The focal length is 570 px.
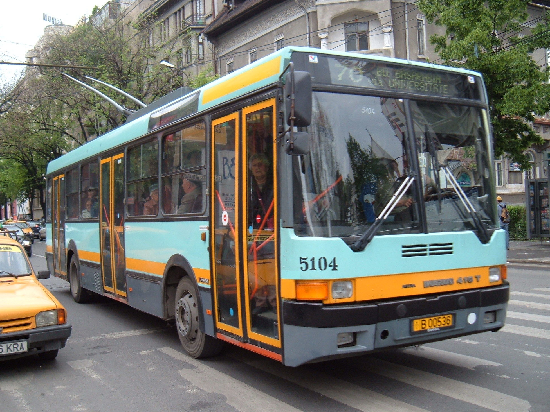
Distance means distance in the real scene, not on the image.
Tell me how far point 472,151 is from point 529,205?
17.4 metres

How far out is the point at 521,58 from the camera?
58.9ft

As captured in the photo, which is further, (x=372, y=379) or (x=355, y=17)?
(x=355, y=17)

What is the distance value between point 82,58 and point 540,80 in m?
21.0

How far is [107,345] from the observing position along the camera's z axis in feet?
25.1

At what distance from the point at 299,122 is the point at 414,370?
9.85 feet

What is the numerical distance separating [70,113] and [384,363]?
1219 inches

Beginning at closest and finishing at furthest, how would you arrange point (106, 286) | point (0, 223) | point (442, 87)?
point (442, 87) < point (106, 286) < point (0, 223)

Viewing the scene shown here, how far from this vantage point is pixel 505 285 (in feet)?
18.3

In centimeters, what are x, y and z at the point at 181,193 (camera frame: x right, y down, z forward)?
(-114, -15, 691)

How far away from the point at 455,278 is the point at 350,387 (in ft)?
4.71

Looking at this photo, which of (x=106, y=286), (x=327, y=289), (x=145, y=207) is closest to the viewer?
(x=327, y=289)

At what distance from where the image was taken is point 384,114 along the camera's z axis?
16.7ft

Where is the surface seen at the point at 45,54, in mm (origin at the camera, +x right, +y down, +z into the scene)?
(-12144, -8033, 30073)

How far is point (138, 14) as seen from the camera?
37.7m

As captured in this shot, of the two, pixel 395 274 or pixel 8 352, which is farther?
pixel 8 352

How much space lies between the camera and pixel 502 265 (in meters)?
5.53

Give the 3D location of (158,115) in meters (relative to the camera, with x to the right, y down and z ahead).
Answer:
(-1.59, -1.24, 7.75)

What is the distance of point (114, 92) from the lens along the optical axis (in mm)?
28206

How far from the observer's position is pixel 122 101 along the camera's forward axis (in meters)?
29.0

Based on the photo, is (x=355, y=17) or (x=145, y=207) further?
(x=355, y=17)

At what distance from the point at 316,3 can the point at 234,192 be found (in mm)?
21866

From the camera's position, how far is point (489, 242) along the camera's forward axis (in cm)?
542
